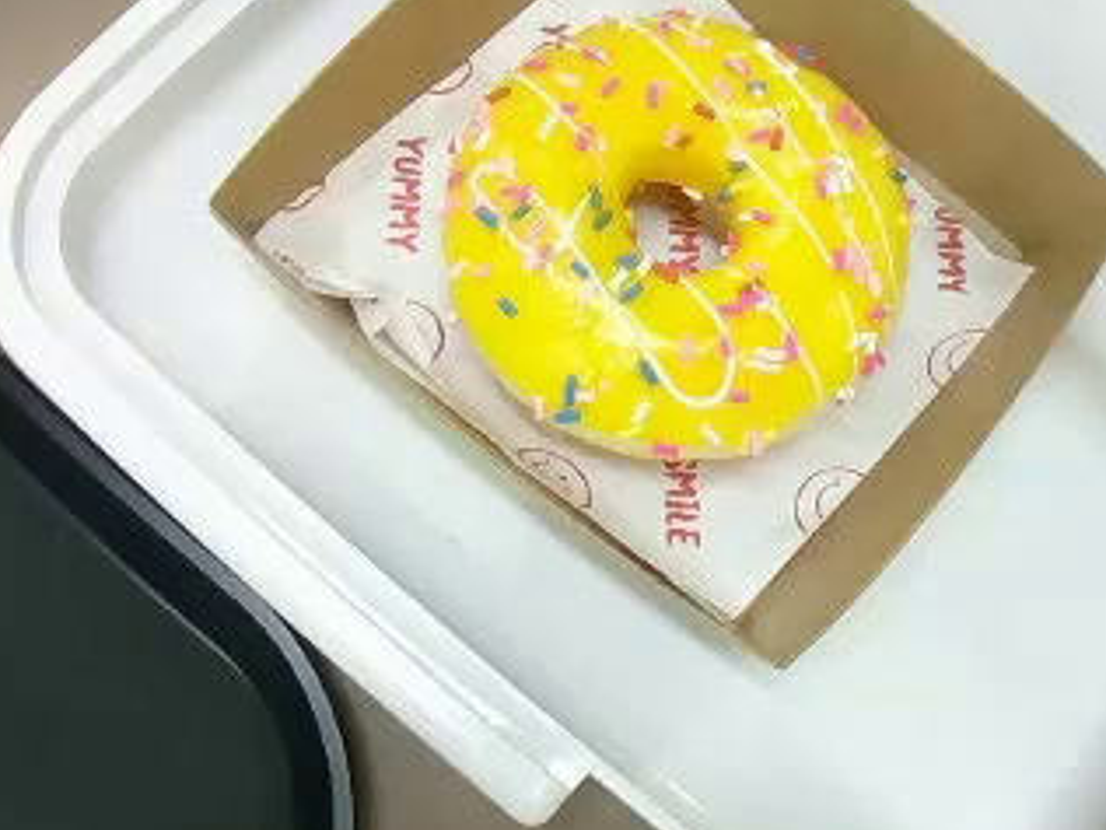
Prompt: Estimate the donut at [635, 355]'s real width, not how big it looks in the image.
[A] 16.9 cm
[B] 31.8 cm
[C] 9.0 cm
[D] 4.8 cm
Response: C

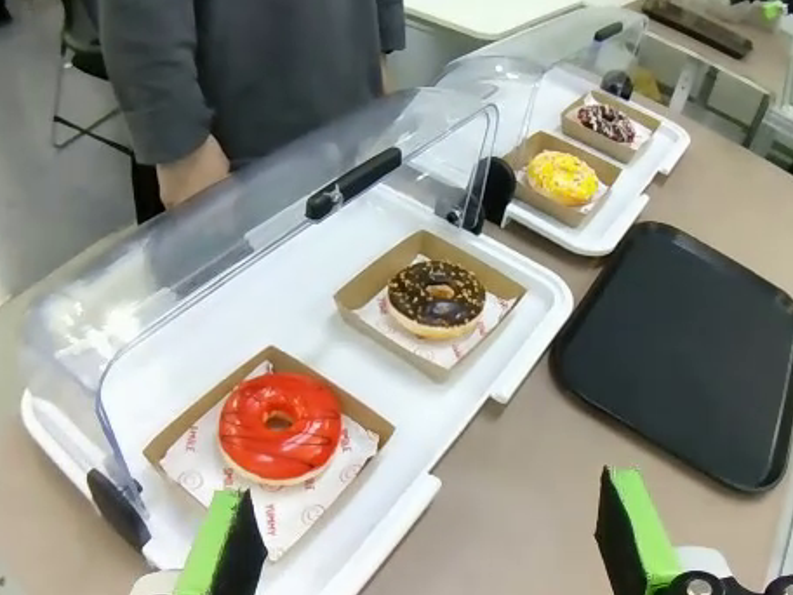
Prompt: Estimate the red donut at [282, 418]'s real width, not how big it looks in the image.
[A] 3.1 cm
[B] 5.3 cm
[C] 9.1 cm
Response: C

